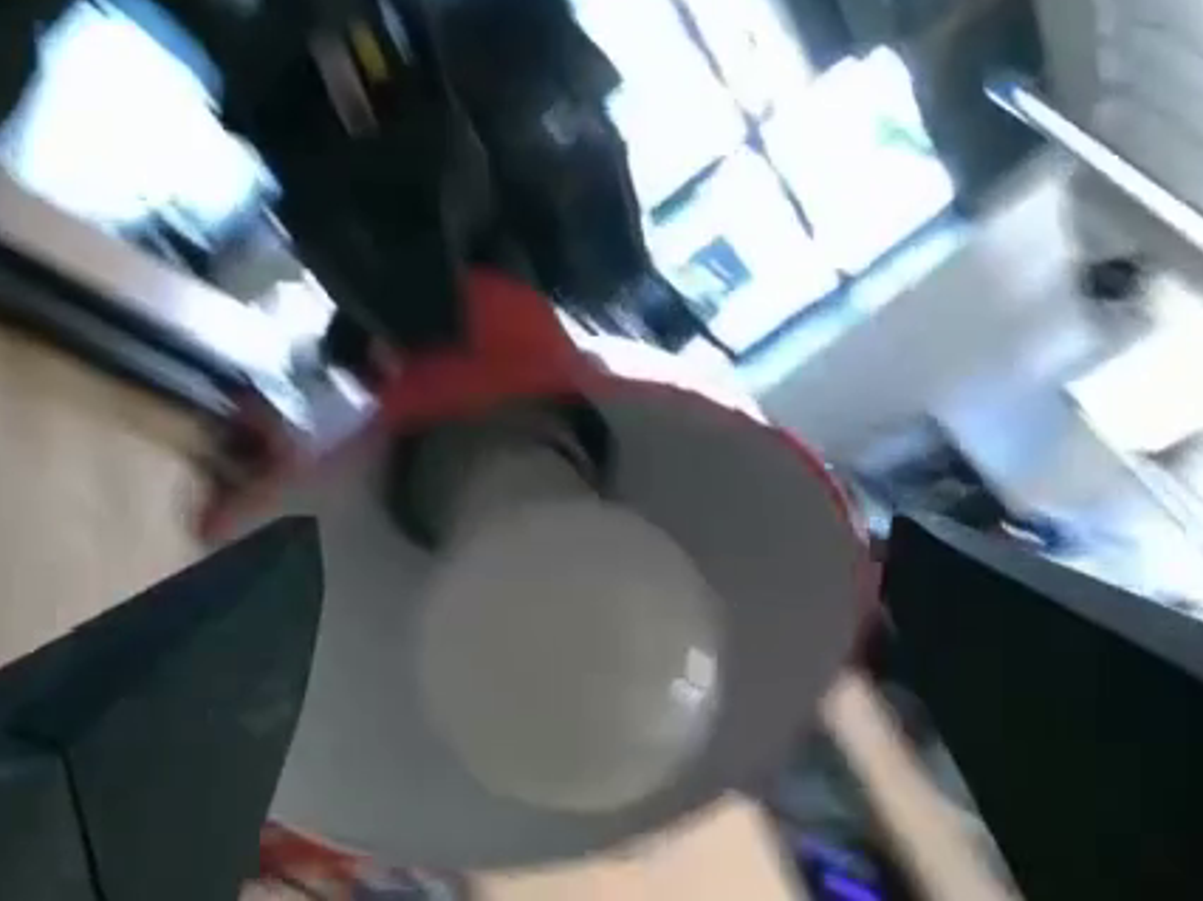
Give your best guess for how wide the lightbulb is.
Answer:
~5.8 cm
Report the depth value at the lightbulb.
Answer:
~17.8 cm
